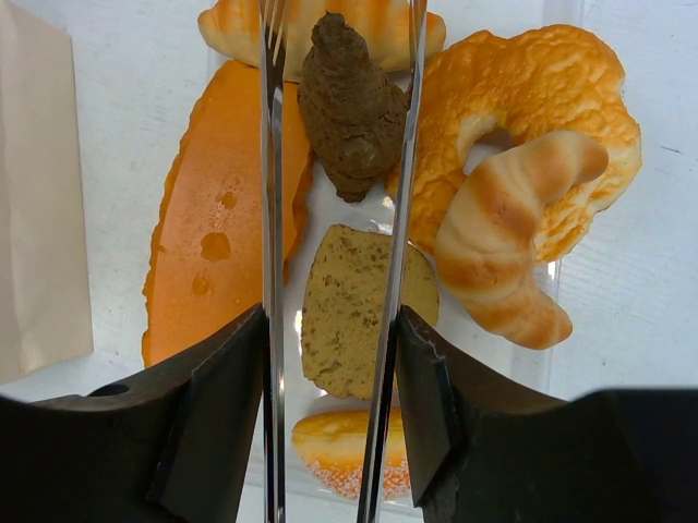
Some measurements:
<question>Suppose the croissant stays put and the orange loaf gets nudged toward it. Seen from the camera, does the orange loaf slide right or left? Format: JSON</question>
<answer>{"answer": "right"}</answer>
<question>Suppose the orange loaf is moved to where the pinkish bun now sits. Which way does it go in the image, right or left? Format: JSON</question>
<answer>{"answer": "right"}</answer>
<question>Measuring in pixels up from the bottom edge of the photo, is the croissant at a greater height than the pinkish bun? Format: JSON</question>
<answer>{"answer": "yes"}</answer>
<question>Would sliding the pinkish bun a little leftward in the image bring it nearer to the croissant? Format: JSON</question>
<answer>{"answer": "no"}</answer>
